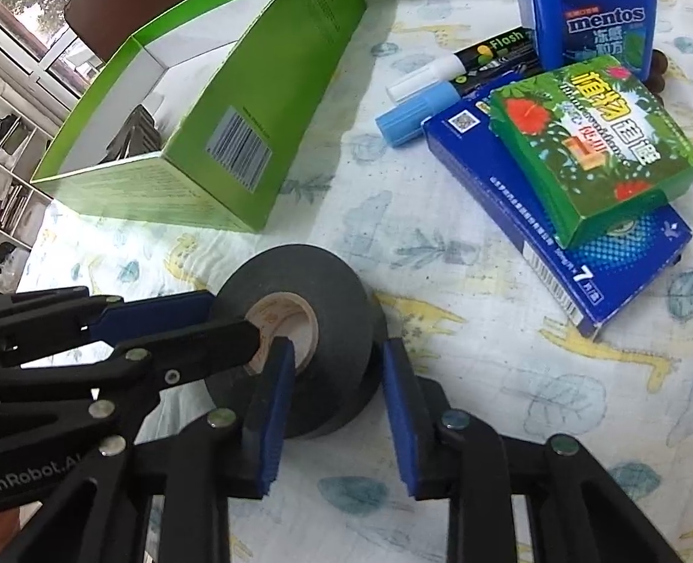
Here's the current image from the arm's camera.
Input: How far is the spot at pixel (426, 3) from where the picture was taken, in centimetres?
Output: 20.2
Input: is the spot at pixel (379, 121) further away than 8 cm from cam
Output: yes
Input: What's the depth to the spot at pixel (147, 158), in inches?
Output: 5.0
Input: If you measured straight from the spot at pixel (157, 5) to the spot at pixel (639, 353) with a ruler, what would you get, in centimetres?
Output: 47.1
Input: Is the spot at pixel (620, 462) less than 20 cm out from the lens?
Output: yes
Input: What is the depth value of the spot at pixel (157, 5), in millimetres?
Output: 269
